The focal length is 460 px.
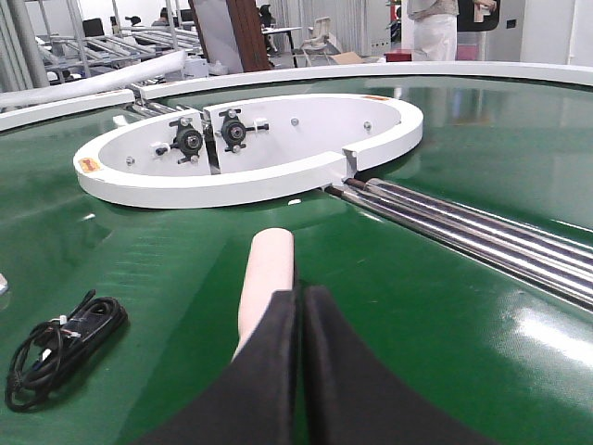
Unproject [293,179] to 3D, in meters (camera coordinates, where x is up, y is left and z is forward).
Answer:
(0.039, 0.006, 0.625)

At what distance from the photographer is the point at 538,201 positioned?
1.845ft

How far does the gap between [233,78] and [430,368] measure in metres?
1.438

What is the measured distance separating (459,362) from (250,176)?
0.374m

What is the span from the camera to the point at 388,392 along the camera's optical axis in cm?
7.3

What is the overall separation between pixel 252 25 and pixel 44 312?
175.4 cm

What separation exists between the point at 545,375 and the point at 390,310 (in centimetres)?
12.1

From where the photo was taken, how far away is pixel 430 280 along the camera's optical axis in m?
0.428

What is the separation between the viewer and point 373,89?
4.470 ft

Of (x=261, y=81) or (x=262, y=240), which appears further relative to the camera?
(x=261, y=81)

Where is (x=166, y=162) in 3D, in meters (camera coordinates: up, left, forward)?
(0.100, 0.293, 1.023)

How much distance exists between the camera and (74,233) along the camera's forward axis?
0.595 m

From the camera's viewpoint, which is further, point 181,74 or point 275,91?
point 181,74

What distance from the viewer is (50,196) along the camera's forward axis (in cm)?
73.5

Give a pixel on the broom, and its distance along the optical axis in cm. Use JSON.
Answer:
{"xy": [267, 269], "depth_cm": 36.4}

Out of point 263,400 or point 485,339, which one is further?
point 485,339

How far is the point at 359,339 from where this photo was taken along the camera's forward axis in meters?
0.090

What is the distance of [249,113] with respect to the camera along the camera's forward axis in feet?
3.695
